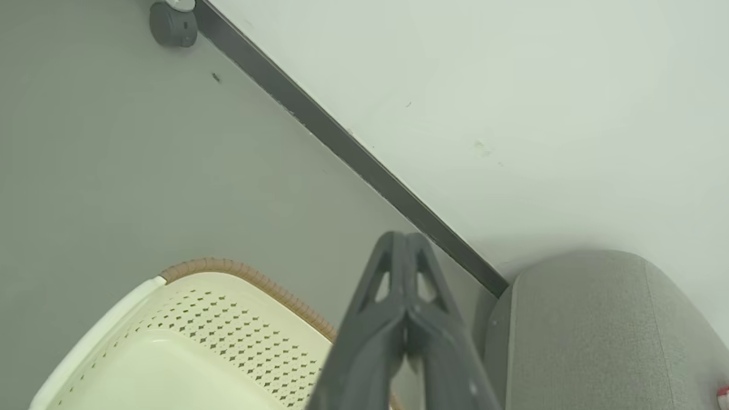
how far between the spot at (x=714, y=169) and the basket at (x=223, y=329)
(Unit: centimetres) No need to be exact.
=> 71 cm
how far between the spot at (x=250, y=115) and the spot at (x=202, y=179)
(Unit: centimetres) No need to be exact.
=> 16 cm
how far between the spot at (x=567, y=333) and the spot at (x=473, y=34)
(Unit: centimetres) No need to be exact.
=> 45 cm
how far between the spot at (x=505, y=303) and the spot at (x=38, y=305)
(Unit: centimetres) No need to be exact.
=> 68 cm
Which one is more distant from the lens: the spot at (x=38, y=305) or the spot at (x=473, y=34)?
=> the spot at (x=473, y=34)
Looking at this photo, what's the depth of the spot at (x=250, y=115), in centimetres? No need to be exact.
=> 72 cm
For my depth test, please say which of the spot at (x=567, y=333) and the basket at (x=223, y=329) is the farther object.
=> the spot at (x=567, y=333)
